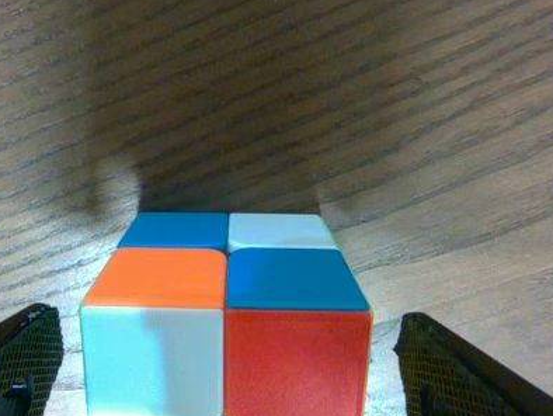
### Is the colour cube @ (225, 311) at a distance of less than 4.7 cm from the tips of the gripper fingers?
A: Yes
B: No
A

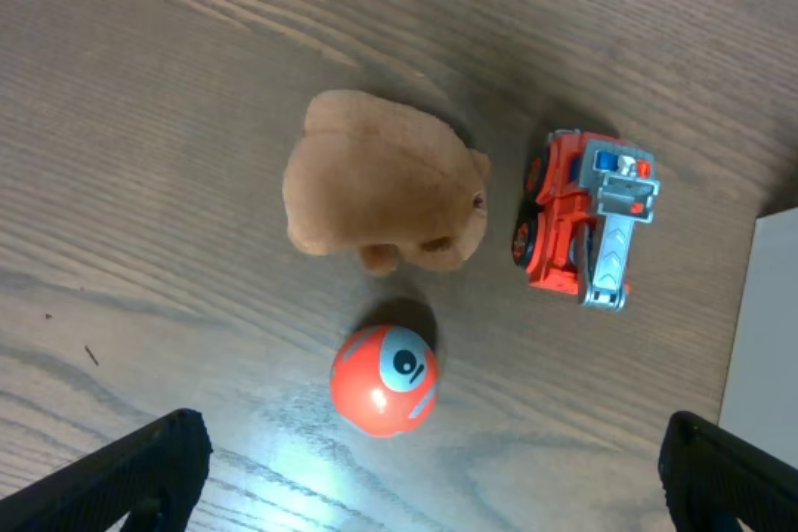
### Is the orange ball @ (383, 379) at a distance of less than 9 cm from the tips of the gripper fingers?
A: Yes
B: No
B

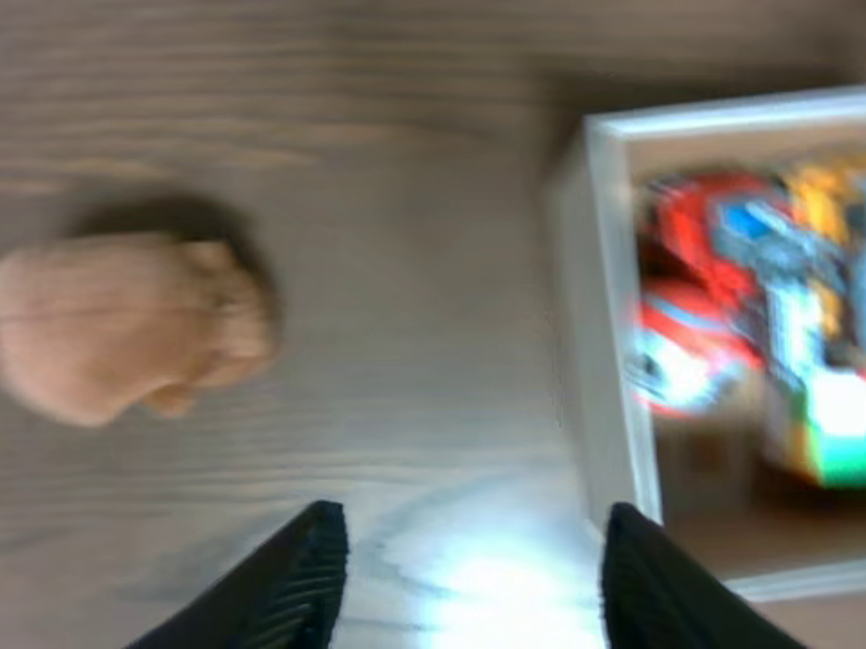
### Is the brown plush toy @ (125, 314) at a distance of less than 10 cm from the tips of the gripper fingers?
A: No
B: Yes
A

